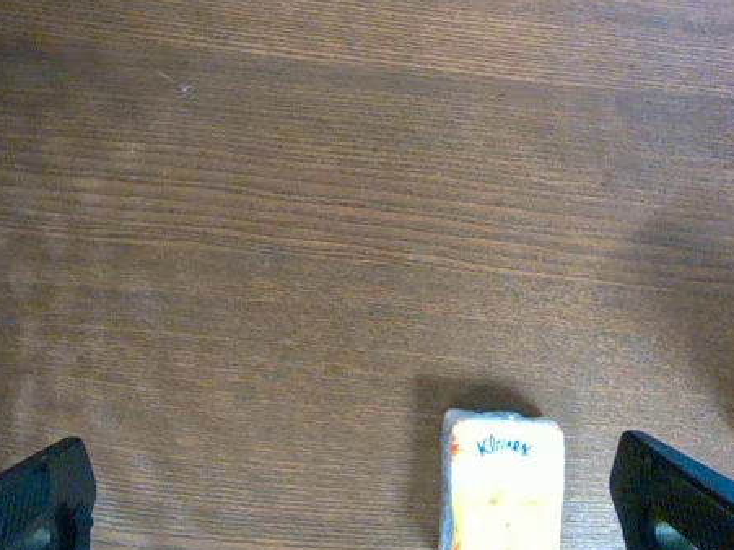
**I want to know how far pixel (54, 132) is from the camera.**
27.4 centimetres

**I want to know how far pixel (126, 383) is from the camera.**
26.2 centimetres

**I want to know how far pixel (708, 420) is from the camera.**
26.8 centimetres

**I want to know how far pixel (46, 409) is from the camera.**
25.9 centimetres

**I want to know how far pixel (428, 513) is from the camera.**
26.0 centimetres

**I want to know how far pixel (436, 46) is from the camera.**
28.4 centimetres

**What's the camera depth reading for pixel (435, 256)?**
27.2 centimetres

